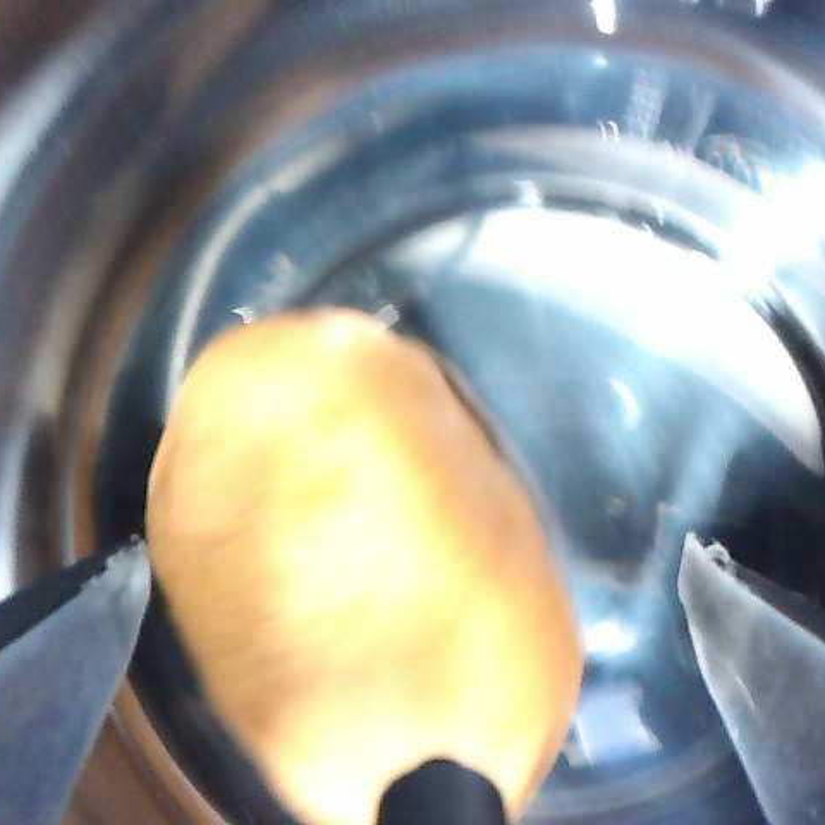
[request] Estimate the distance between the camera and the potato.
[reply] around 10.0 centimeters
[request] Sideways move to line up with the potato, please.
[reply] left 0.9 centimeters
